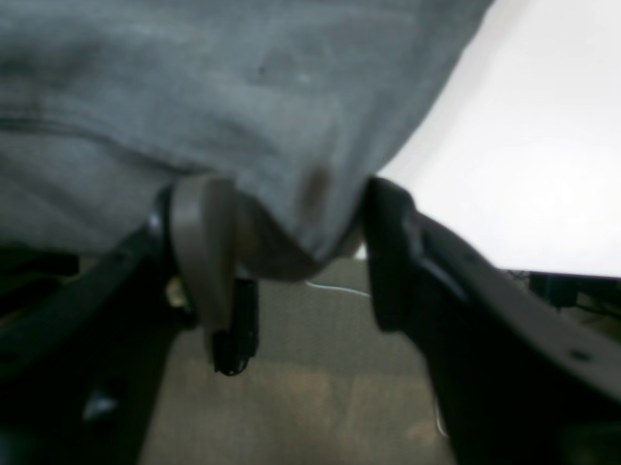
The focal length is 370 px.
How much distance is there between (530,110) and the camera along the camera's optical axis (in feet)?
0.35

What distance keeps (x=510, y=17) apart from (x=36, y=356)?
13.1 centimetres

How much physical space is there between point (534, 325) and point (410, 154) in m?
0.06

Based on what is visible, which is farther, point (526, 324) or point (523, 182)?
point (523, 182)

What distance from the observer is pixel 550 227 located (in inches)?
4.50

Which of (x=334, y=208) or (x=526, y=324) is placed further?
(x=334, y=208)

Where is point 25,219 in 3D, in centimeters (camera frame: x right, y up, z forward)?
(-8.5, 0.4, 10.6)

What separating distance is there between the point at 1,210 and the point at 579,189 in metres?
0.17

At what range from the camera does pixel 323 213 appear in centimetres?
9.8

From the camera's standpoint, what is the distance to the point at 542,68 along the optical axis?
10.3cm

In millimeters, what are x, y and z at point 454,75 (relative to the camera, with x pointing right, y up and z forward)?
(39, 43, 102)

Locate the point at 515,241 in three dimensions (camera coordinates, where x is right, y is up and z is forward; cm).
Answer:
(6.3, -0.3, 11.6)

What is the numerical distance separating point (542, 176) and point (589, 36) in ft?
0.13

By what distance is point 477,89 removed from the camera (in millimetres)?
105

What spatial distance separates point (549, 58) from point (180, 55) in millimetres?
101

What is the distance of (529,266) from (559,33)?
0.07 meters

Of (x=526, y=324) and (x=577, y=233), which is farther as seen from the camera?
(x=577, y=233)

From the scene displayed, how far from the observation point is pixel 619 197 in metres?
0.11

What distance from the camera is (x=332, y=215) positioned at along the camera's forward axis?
9.8 cm

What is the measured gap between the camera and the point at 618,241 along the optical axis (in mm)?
114

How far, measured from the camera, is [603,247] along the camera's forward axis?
115mm
